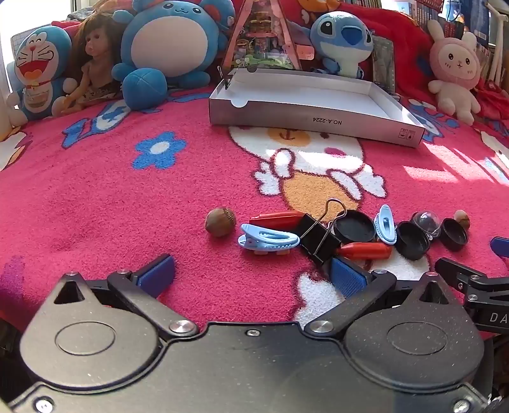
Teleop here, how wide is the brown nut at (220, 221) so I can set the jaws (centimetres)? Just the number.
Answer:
2.2
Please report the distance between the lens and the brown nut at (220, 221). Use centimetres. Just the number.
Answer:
15.8
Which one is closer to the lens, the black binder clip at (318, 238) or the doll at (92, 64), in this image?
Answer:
black binder clip
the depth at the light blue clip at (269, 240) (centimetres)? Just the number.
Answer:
15.0
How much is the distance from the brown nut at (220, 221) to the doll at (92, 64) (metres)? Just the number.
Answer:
0.497
